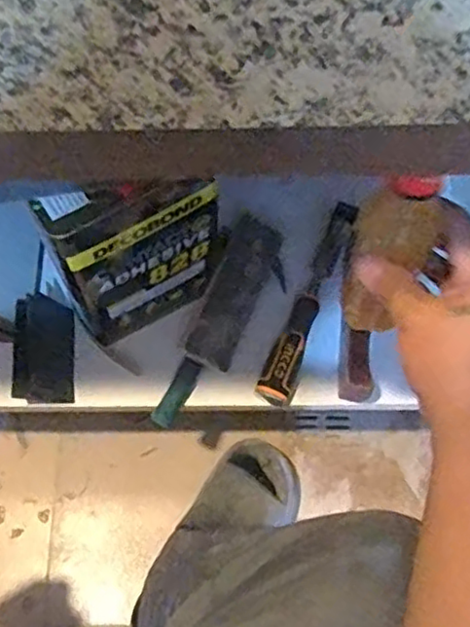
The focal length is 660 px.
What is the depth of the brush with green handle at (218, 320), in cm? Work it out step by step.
Edge pixels: (257, 217), (165, 429)
True size ≈ 26.4 cm
Apparent size = √((257 - 165)² + (429 - 217)²) = 231 px
Distance from the camera = focal length × true size / apparent size = 660 × 26.4 / 231 = 75.4 cm
